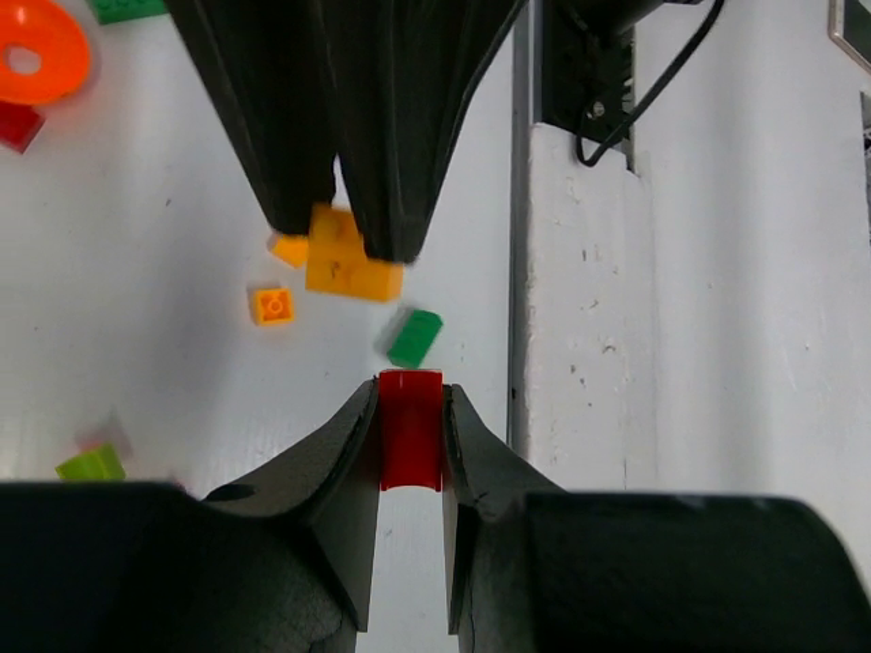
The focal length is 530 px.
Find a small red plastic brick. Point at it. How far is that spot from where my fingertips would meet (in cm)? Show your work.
Where the fingertips would meet: pixel (412, 393), depth ~ 14.9 cm
Small red plastic brick: pixel (410, 395), depth ~ 12.8 cm
Ahead = object depth - fingertip depth = 12.8 - 14.9 = -2.1 cm
Right of the fingertips ~ 0.0 cm
Down from the fingertips ~ -0.2 cm
Straight-line distance = sqrt(ahead**2 + right**2 + down**2) = sqrt((-2.1)**2 + 0.0**2 + (-0.2)**2) = 2.1 cm
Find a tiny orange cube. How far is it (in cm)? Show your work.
Position in the image: (274, 305)
Edges: (254, 308), (292, 304)
Apparent size = sqrt((292 - 254)**2 + (308 - 304)**2) = 38 px
Real size ~ 1.7 cm
Depth = focal length * real size / apparent size = 530 * 1.7 / 38 = 23.7 cm
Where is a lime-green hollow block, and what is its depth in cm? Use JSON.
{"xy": [98, 463], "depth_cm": 20.2}
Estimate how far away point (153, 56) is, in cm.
24.3
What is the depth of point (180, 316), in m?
0.239
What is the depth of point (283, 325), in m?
0.263
